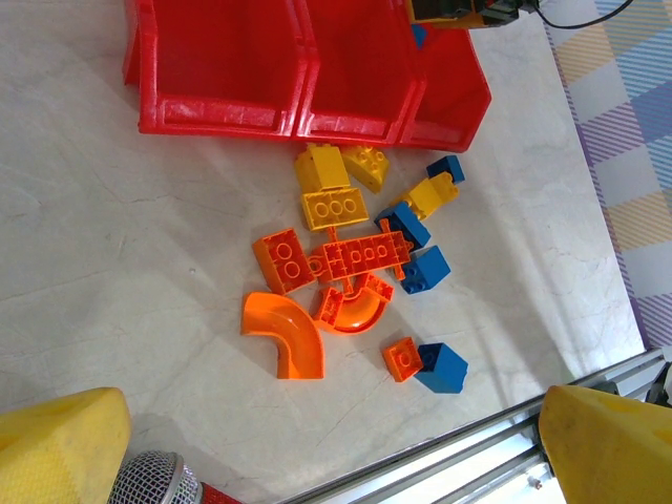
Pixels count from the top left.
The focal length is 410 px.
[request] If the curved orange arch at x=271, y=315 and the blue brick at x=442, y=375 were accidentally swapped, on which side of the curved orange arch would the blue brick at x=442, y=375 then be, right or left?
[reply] left
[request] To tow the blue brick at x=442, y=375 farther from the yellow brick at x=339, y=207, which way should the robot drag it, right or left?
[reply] right
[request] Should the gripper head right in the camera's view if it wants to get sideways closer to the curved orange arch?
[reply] no
